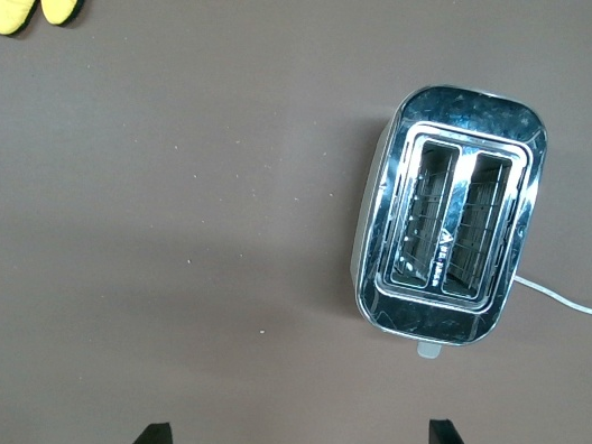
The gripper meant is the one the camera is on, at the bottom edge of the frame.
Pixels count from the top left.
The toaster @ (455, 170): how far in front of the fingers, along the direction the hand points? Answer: 10.2 in.
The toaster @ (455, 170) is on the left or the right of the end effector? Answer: Right.
